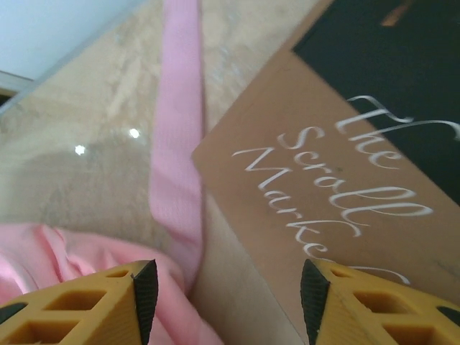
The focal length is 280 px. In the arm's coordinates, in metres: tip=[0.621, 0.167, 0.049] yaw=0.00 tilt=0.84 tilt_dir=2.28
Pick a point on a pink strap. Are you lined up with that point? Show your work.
Pink strap: pixel (176, 129)
Going straight down, the gripper lands at: (262, 262)
Error right in the image ≈ -0.059 m
Error up in the image ≈ 0.066 m
Image right, in the arm's axes = (cos(yaw), sin(yaw)) = (cos(0.00), sin(0.00)) = (1.000, 0.000)
Image up, in the arm's axes = (-sin(yaw), cos(yaw)) = (0.000, 1.000)
Move = error right × image right + error up × image up = -0.059 × (1.000, 0.000) + 0.066 × (0.000, 1.000) = (-0.059, 0.066) m
New position = tip + move = (0.621, 0.167) + (-0.059, 0.066) = (0.562, 0.233) m
Distance to move = √((-0.059)² + 0.066²) = 0.089 m
Lined up (within 0.02 m)? 0.089 ≥ 0.02, so no
